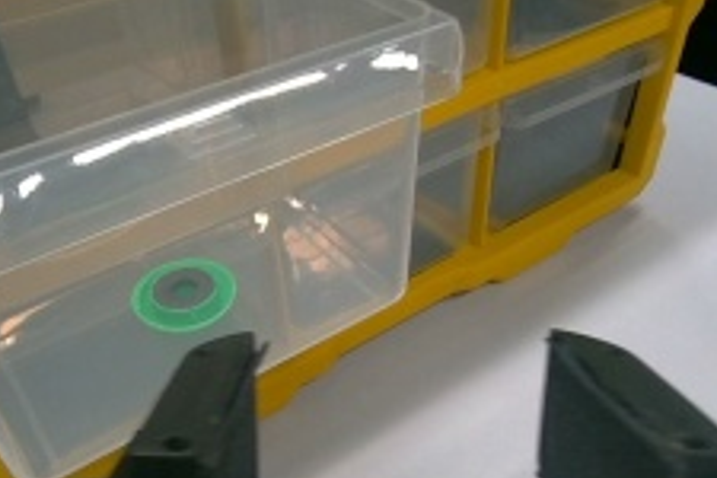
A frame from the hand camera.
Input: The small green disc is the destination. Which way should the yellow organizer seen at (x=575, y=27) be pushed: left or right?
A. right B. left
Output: B
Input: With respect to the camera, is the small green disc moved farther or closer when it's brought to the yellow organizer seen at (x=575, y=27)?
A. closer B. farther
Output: B
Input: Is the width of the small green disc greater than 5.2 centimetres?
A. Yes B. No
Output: B
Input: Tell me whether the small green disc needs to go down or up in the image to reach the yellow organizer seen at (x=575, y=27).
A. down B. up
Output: B
